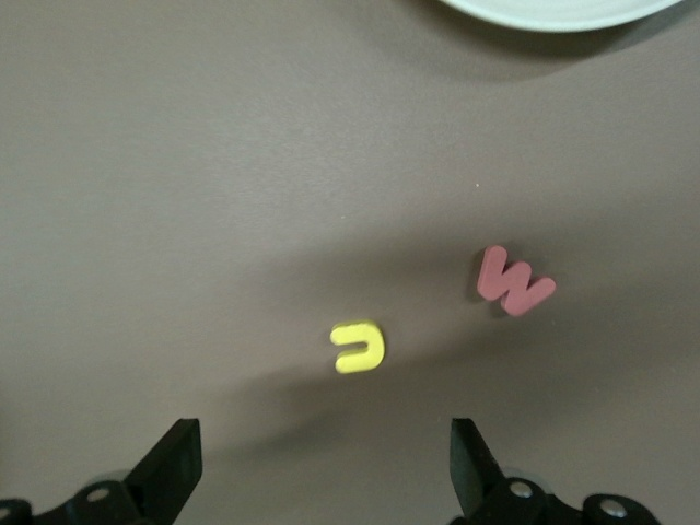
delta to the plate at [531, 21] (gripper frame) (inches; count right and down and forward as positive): (3.1, -6.2, 0.6)
